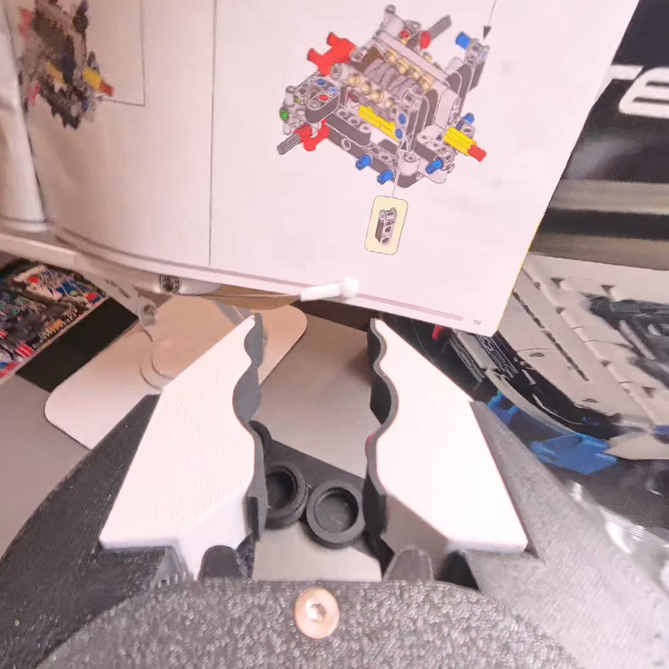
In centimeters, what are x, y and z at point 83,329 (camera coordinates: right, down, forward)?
(-28.2, -0.5, 39.8)

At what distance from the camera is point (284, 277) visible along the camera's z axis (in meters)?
0.170

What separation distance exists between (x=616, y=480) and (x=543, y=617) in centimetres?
24.2

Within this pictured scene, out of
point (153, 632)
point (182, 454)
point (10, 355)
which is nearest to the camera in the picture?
point (153, 632)

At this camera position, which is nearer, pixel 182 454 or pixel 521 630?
pixel 521 630

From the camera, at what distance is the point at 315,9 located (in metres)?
0.133

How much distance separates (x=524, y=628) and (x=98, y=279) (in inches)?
14.75

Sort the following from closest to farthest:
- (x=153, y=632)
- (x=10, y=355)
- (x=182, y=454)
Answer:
(x=153, y=632)
(x=182, y=454)
(x=10, y=355)

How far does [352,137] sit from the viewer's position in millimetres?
148

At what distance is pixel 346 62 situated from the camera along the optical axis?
5.45 inches

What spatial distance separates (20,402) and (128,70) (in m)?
0.330

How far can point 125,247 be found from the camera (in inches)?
6.70

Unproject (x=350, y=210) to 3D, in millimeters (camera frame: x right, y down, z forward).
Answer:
(6, -52, 158)

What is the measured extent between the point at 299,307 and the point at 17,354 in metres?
0.301

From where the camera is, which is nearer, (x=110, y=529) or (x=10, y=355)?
(x=110, y=529)

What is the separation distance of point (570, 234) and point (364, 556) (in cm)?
21.8

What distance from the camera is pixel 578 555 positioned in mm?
60

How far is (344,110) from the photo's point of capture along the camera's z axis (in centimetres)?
14.4

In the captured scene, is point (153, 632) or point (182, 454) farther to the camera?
point (182, 454)

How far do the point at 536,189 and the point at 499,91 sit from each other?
0.122 ft

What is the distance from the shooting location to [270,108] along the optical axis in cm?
14.4

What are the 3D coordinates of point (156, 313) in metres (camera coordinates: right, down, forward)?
(-0.193, -0.022, 0.388)

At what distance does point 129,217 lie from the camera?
163mm
